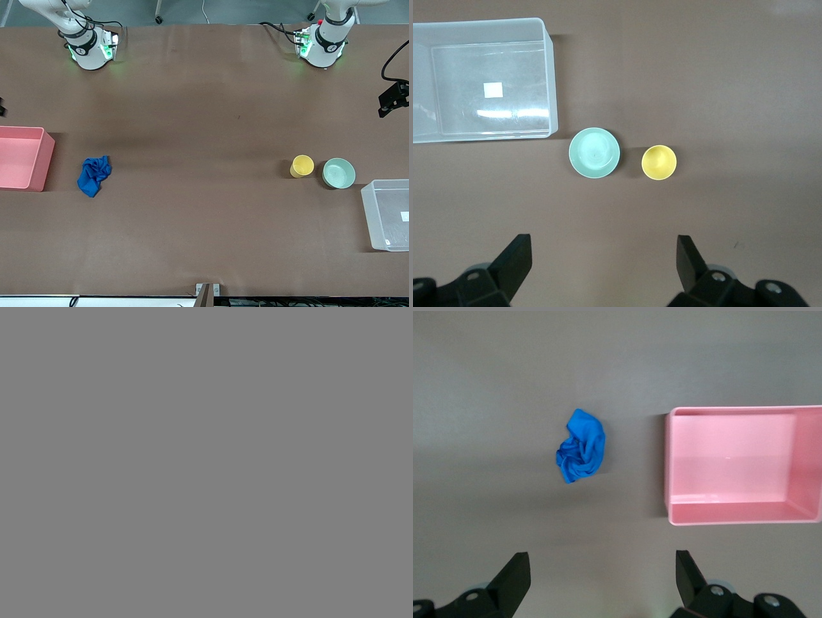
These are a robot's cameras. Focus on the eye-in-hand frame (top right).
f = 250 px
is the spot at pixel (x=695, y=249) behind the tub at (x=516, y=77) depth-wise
No
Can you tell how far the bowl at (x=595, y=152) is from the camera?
Approx. 0.625m
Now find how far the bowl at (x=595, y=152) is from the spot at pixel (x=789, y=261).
Approx. 0.590m
